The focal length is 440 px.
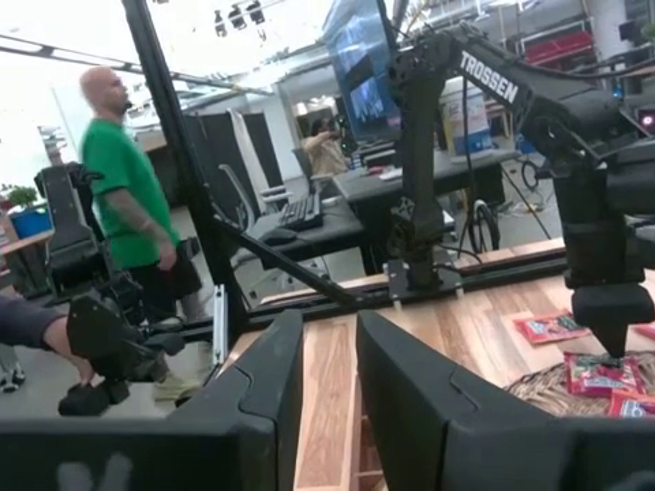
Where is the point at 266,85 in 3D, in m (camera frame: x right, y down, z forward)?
(-0.676, -1.764, 4.834)

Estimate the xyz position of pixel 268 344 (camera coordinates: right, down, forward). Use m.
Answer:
(-0.012, 0.019, 0.084)

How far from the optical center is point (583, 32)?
469.0cm

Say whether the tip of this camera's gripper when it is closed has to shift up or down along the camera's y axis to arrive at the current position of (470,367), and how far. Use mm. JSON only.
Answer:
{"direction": "down", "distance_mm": 136}

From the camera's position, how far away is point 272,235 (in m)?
1.222

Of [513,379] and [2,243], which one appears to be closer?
[513,379]

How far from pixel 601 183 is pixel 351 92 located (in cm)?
114.2

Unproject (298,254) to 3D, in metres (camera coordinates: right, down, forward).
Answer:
(-0.079, 0.023, 1.160)

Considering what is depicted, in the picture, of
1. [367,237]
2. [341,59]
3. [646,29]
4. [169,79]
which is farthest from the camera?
[646,29]

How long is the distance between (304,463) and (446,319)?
0.333 metres

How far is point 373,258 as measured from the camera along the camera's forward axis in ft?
4.017

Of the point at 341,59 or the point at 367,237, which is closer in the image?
the point at 367,237

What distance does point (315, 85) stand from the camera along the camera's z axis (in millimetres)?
4831

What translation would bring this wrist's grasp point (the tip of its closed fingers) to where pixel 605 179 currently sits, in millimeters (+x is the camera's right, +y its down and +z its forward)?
(266, -83, 341)

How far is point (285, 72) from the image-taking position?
15.756ft

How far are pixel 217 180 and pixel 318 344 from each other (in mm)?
2881

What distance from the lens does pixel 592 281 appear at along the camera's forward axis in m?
0.487

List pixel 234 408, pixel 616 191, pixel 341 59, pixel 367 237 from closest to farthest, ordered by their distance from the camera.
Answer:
1. pixel 234 408
2. pixel 616 191
3. pixel 367 237
4. pixel 341 59

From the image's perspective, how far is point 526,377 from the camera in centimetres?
52.8

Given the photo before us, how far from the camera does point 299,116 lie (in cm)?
493.0

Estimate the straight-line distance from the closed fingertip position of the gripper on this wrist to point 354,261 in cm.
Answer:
112.6

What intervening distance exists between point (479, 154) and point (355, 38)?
19.68 inches

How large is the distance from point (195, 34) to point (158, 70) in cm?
452.0

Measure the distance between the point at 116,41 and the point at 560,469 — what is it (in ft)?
15.240

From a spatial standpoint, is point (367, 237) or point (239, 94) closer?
point (367, 237)

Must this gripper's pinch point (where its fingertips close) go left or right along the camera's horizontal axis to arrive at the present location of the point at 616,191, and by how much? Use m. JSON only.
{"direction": "right", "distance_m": 0.264}

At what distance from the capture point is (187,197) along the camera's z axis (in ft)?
2.573
